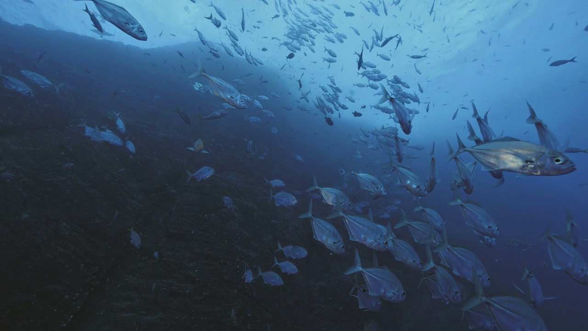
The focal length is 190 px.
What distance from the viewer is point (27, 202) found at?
3.23 metres

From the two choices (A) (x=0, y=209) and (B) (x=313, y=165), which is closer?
(A) (x=0, y=209)

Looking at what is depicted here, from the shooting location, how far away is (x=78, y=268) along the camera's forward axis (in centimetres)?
295

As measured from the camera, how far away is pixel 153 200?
185 inches

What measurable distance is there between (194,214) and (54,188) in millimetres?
2469

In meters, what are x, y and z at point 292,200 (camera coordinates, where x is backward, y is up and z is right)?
(-5.00, -0.90, -0.04)

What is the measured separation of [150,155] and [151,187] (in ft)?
5.33

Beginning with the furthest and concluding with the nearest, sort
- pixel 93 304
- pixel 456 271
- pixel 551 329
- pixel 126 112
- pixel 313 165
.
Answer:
pixel 313 165, pixel 126 112, pixel 551 329, pixel 456 271, pixel 93 304

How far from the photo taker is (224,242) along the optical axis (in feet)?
13.8

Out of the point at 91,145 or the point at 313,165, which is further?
the point at 313,165

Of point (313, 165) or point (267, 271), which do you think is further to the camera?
point (313, 165)

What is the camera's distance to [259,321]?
332 centimetres

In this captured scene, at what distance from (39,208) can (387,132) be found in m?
11.3

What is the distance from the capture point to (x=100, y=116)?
7.20m

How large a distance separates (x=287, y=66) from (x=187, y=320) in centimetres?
5429

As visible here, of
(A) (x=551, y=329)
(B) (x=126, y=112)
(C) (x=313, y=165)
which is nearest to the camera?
(A) (x=551, y=329)

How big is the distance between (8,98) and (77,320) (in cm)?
666

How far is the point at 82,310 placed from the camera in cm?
267

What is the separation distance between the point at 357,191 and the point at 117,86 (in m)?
17.8

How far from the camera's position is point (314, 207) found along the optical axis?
7.54m

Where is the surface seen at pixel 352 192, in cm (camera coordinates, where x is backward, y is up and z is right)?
(-1319, -188, 403)

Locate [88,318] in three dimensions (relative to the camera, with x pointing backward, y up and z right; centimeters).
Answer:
(-260, -207, -278)

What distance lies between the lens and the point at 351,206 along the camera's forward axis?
4.24 meters
